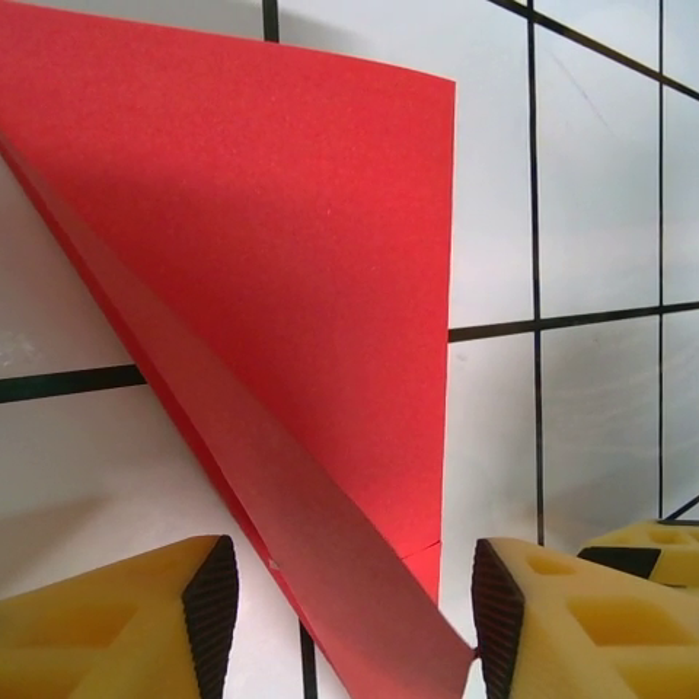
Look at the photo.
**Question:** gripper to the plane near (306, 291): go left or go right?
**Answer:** Left.

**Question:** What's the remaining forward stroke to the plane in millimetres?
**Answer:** 51 mm.

